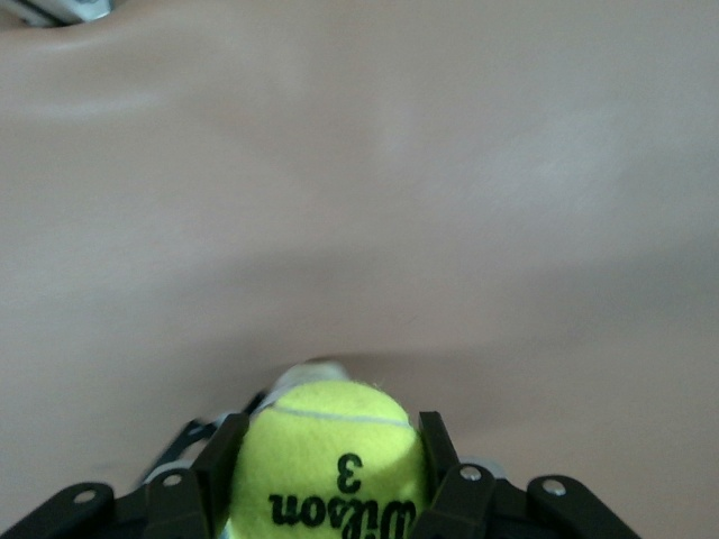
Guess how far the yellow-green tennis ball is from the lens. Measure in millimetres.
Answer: 120
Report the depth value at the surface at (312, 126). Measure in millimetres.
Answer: 374
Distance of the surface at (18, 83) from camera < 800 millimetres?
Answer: yes
